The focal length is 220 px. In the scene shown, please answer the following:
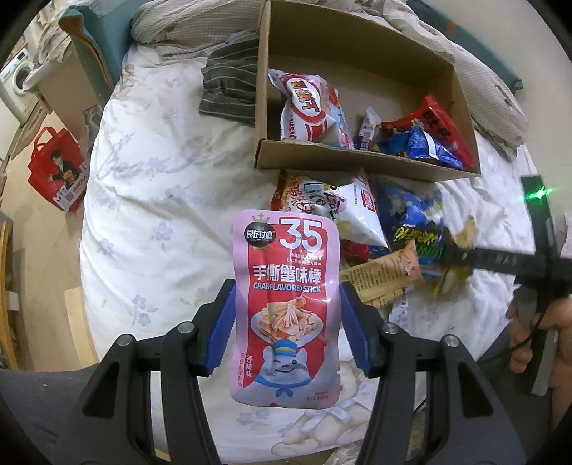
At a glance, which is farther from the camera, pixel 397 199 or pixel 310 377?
pixel 397 199

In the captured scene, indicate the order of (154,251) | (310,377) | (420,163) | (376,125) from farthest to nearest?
1. (376,125)
2. (154,251)
3. (420,163)
4. (310,377)

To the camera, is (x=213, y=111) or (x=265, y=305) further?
(x=213, y=111)

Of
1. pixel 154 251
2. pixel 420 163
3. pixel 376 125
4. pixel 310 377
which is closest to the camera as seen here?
pixel 310 377

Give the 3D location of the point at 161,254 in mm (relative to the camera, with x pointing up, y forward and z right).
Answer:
(-25, 192, -124)

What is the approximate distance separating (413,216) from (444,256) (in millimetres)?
63

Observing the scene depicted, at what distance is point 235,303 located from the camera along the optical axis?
0.11 metres

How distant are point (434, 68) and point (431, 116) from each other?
0.450ft

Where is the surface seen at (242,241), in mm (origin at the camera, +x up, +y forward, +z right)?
(-6, 115, -24)

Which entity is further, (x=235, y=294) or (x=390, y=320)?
(x=390, y=320)

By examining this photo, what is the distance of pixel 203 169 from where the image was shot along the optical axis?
0.23 metres

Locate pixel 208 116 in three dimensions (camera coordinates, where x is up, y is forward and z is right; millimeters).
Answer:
(152, 255, -106)

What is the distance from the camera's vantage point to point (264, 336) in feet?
0.33

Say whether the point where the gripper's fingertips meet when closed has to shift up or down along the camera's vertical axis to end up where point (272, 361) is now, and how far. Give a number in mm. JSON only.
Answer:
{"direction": "down", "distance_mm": 32}

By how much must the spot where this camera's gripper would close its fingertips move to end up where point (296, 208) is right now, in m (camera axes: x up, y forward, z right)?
(0.052, 0.044, 0.008)

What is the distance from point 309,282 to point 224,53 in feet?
1.03

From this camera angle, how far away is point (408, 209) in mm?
193

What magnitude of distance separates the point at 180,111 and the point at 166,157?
85mm

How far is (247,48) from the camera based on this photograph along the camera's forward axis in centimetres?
22.3

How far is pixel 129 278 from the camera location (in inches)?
7.02

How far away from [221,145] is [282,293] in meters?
0.20

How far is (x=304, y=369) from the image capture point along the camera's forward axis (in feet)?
0.32

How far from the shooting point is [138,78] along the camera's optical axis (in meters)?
0.28

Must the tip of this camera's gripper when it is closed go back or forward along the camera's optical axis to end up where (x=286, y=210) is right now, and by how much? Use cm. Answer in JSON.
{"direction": "forward", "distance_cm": 5.0}

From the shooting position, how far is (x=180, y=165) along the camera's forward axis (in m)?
0.23

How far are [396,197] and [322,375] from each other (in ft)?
0.59

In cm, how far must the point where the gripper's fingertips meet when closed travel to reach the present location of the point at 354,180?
10.7
